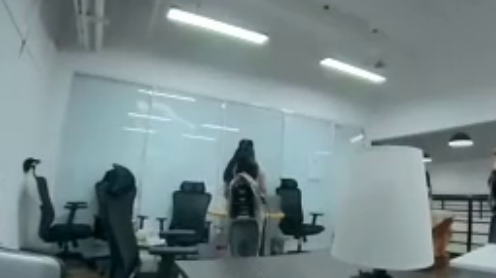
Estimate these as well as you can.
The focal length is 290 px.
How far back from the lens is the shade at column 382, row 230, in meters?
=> The range from the camera to the shade at column 382, row 230 is 0.377 meters.
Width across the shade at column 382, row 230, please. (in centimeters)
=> The physical width of the shade at column 382, row 230 comes out to 13.4 centimeters.
